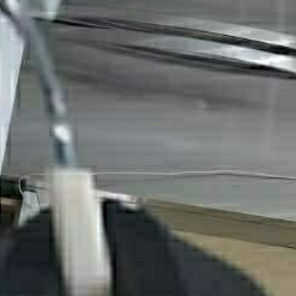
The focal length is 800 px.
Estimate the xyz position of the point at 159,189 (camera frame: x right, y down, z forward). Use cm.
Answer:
(2.9, 10.3, 195.2)

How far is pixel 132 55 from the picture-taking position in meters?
1.99

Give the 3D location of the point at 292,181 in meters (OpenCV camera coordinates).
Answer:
(0.353, 0.082, 1.961)

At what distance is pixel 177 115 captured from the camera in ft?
6.48

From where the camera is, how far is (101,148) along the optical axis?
196.6cm

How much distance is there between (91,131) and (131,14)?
298 millimetres

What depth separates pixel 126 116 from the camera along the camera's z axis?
197.6cm

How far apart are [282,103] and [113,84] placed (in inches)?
16.37

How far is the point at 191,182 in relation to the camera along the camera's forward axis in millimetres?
1956

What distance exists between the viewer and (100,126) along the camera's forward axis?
197.4 cm

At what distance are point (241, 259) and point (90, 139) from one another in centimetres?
61.6

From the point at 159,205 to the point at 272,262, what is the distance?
1.768 feet

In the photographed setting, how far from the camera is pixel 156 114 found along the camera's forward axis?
1975mm

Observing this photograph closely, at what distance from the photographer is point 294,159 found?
6.456ft

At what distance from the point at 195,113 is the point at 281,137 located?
0.21 meters

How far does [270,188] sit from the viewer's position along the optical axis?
1960 mm

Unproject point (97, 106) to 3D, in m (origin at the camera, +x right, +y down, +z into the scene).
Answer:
(-0.125, -0.104, 1.982)
